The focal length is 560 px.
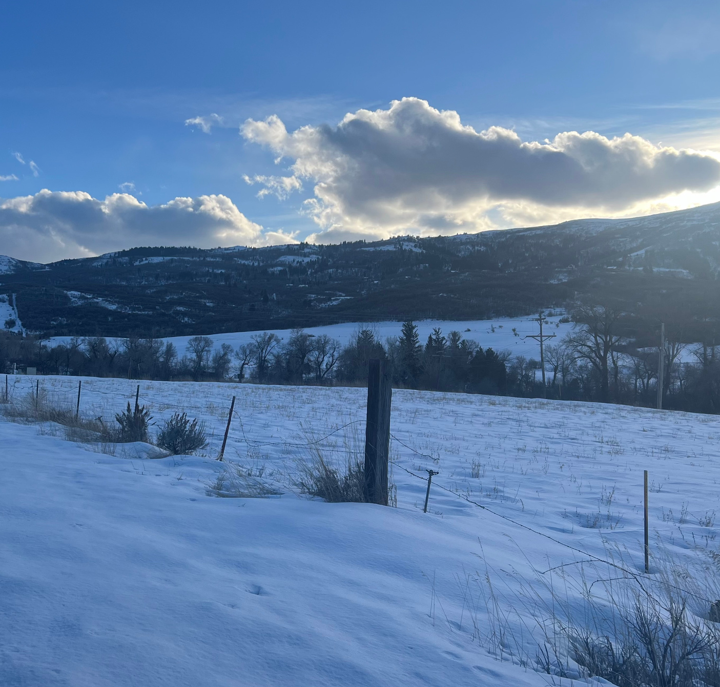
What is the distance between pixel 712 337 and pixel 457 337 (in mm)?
28576

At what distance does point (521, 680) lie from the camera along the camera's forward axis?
2.83m

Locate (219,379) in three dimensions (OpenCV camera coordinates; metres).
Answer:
(-14.07, 3.65, 55.74)

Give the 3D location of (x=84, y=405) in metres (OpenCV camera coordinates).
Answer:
(-8.69, 1.98, 17.53)

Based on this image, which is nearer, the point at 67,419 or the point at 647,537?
the point at 647,537

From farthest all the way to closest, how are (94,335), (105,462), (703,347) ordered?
(94,335) > (703,347) > (105,462)

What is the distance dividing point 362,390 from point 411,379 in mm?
21598

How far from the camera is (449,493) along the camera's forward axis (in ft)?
25.9

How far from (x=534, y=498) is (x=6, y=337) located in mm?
72895

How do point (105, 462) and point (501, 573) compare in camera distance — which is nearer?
point (501, 573)

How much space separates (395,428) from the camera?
654 inches

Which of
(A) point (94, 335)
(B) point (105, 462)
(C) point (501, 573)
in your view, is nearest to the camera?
(C) point (501, 573)

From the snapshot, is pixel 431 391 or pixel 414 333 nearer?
pixel 431 391

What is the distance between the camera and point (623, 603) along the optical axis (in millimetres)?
4092

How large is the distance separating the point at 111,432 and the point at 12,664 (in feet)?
28.2

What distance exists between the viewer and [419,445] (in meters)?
13.1

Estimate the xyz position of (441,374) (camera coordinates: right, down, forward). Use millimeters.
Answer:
(8630, 3301, 58783)

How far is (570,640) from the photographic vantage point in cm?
333

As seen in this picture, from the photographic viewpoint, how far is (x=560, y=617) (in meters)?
3.84

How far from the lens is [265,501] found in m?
5.93

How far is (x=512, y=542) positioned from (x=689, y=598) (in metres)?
1.57

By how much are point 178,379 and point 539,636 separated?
5005 centimetres

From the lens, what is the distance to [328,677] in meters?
2.59
